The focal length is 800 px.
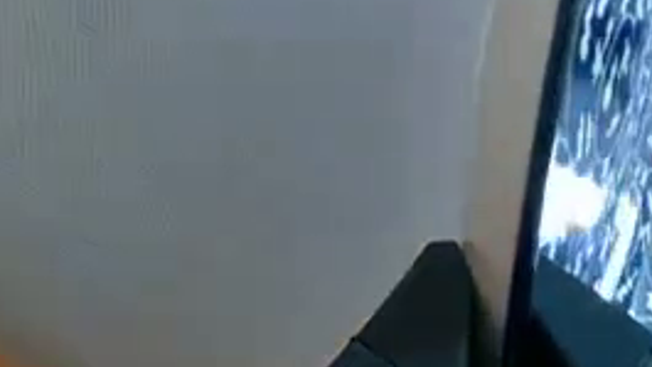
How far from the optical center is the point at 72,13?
0.17 meters

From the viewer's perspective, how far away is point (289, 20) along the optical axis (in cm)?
21.2

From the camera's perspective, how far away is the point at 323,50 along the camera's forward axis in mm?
222

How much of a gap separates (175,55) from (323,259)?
7.3 cm

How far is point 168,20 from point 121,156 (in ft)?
0.11

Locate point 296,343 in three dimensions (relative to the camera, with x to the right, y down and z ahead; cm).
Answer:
(-0.8, 4.4, 22.3)

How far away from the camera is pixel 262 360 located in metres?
0.21

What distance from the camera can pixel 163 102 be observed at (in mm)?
188

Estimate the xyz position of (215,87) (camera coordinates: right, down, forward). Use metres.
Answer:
(-0.027, -0.024, 0.198)

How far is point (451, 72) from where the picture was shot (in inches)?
10.39

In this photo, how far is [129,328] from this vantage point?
18.6 centimetres

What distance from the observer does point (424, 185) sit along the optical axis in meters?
0.26

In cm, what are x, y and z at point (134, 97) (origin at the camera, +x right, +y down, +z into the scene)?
(-4.3, -2.0, 18.2)

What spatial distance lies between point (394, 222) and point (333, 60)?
0.06 metres

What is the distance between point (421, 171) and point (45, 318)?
0.13 m

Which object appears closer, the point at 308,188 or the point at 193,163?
the point at 193,163

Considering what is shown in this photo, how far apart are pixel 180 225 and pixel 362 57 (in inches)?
3.01

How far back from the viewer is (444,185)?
0.26 m

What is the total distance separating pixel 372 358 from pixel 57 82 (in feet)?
0.40
